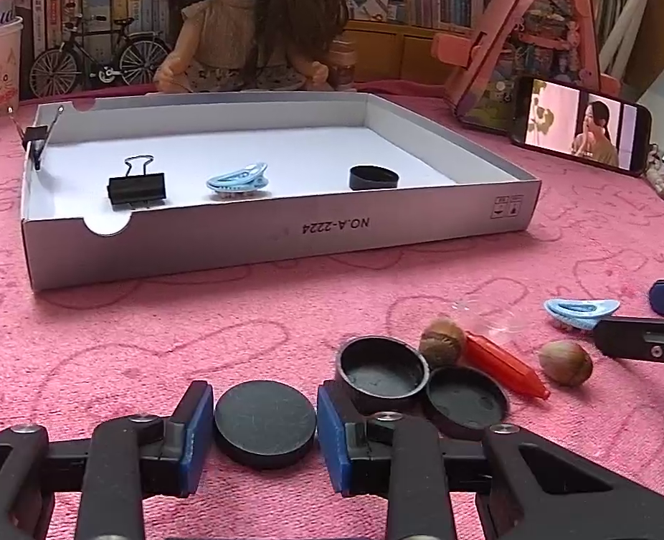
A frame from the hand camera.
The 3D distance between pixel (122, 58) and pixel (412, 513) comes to 60.5 cm.
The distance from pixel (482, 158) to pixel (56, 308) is 29.6 cm.
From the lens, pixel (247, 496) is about 14.6 cm away.
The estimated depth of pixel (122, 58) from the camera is 54.7 cm.
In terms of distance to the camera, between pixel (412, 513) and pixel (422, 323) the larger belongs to pixel (422, 323).
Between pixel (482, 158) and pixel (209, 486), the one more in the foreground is pixel (209, 486).
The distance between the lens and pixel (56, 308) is 20.5 cm.
